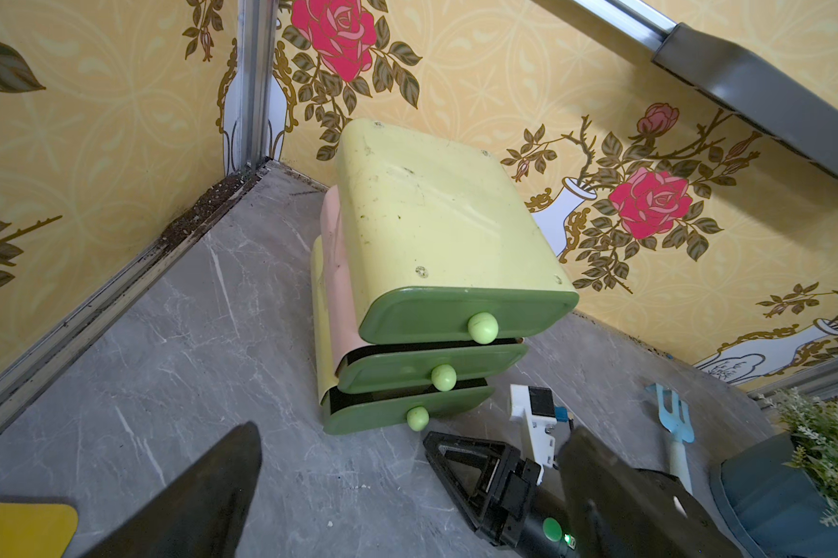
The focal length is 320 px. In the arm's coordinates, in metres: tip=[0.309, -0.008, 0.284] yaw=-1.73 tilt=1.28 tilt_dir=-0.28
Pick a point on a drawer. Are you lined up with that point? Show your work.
Drawer: at (352, 412)
Spot straight below the gripper: (282, 552)
Offset right in the picture: about 0.035 m
Offset up in the picture: about 0.094 m
Picture right, in the arm's axes = (cos(yaw), sin(yaw)) = (cos(-1.73), sin(-1.73)) = (-0.159, -0.987)
Picture up, in the arm's axes = (-sin(yaw), cos(yaw)) = (0.987, -0.159)
Move = offset right * picture right + offset up * picture up = 0.035 * (-0.159, -0.987) + 0.094 * (0.987, -0.159) = (0.087, -0.049) m
New position = tip + move = (0.309, -0.008) + (0.087, -0.049) = (0.396, -0.057) m
Distance to move = sqrt(0.087^2 + (-0.049)^2) = 0.100 m
Lined up (within 0.02 m)? 0.100 >= 0.02, so no
